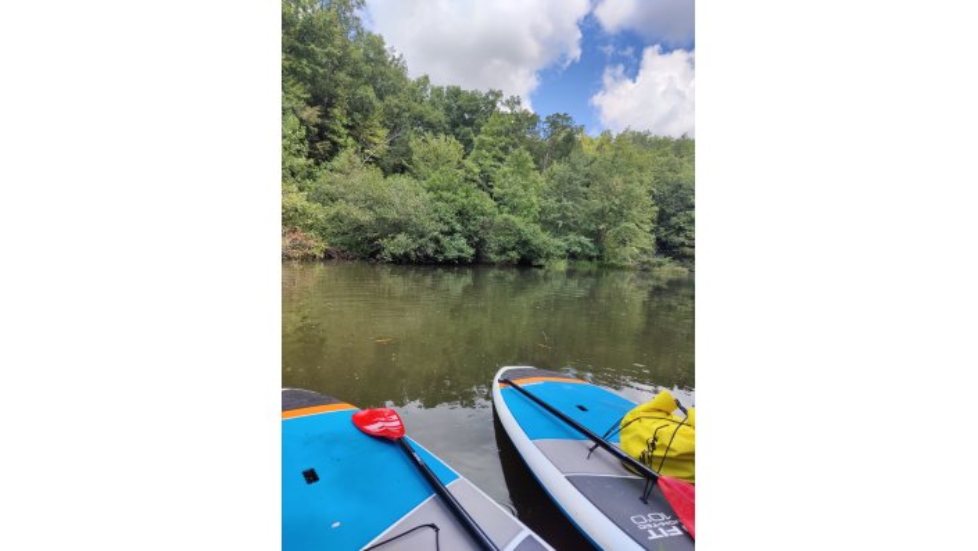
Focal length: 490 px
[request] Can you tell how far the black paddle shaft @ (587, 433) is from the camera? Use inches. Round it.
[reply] 104
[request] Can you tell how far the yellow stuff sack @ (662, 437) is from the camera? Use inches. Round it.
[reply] 89
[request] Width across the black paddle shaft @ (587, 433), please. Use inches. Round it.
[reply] 1
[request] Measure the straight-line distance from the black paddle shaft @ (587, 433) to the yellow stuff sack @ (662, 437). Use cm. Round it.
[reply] 48
